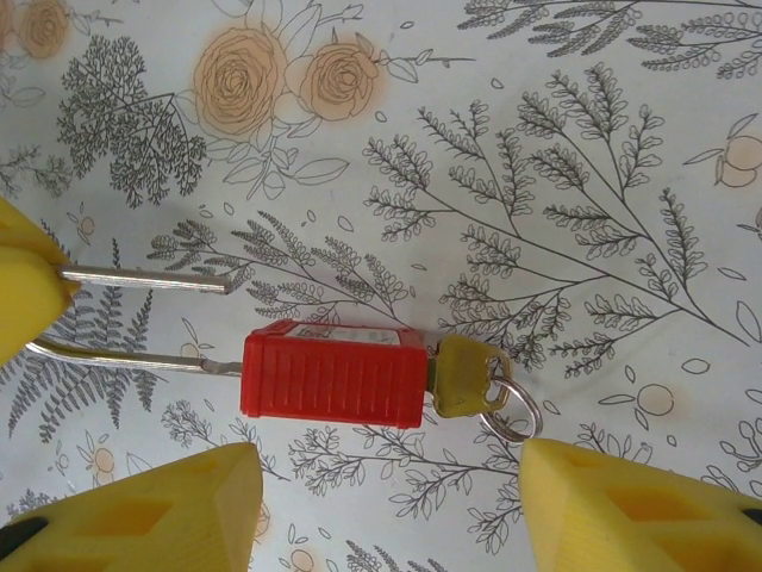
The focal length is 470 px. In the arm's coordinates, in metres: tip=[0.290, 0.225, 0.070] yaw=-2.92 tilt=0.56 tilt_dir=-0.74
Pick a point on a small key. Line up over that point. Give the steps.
Small key: pixel (464, 375)
Going straight down, the gripper lands at: (419, 431)
Gap right in the image ≈ 0.008 m
Gap up in the image ≈ 0.011 m
Image right, in the arm's axes = (cos(yaw), sin(yaw)) = (cos(-2.92), sin(-2.92)) = (-0.976, -0.220)
Image up, in the arm's axes = (-sin(yaw), cos(yaw)) = (0.220, -0.976)
Move = gap right · image right + gap up · image up = 0.008 · (-0.976, -0.220) + 0.011 · (0.220, -0.976) = (-0.005, -0.012) m
New position = tip + move = (0.290, 0.225) + (-0.005, -0.012) = (0.285, 0.213) m
Distance to move = √((-0.005)² + (-0.012)²) = 0.013 m
Lined up to begin with (within 0.02 m)? 0.013 < 0.02, so yes
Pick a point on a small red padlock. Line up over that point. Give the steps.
Small red padlock: pixel (333, 379)
Going straight down, the gripper lands at: (419, 431)
Gap right in the image ≈ -0.019 m
Gap up in the image ≈ 0.014 m
Image right, in the arm's axes = (cos(yaw), sin(yaw)) = (cos(-2.92), sin(-2.92)) = (-0.976, -0.220)
Image up, in the arm's axes = (-sin(yaw), cos(yaw)) = (0.220, -0.976)
Move = gap right · image right + gap up · image up = -0.019 · (-0.976, -0.220) + 0.014 · (0.220, -0.976) = (0.022, -0.009) m
New position = tip + move = (0.290, 0.225) + (0.022, -0.009) = (0.312, 0.216) m
Distance to move = √(0.022² + (-0.009)²) = 0.024 m
Lined up to begin with (within 0.02 m)? 0.024 ≥ 0.02, so no
